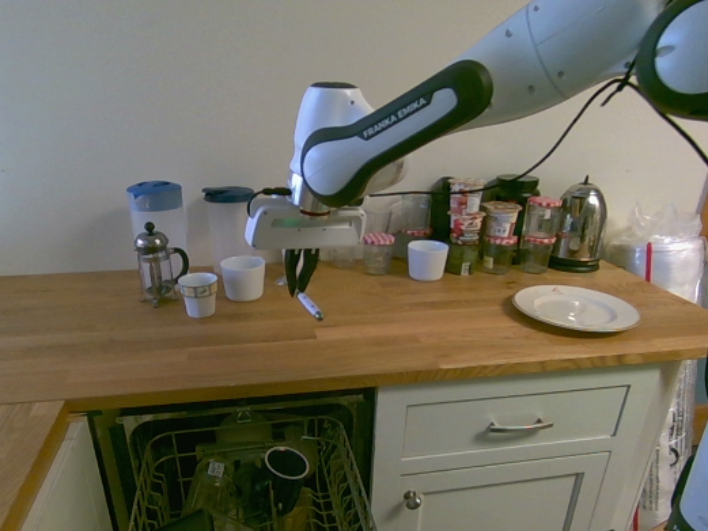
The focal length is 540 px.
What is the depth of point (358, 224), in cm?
90.0
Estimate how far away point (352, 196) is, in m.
0.689
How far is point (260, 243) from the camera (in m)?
0.854
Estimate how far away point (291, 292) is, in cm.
94.3
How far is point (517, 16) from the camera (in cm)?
57.6
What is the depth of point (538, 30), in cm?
55.8
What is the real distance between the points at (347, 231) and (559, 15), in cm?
43.3
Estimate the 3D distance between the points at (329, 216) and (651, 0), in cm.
48.2
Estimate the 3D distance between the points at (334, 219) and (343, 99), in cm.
19.4
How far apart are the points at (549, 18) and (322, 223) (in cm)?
42.2
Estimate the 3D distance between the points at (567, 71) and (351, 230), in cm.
40.9
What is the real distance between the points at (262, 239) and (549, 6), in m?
0.476
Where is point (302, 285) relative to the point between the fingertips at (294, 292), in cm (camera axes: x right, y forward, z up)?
1.5, -1.7, 1.1
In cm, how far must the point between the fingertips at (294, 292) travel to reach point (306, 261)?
7.0
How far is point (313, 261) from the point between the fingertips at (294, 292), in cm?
7.2
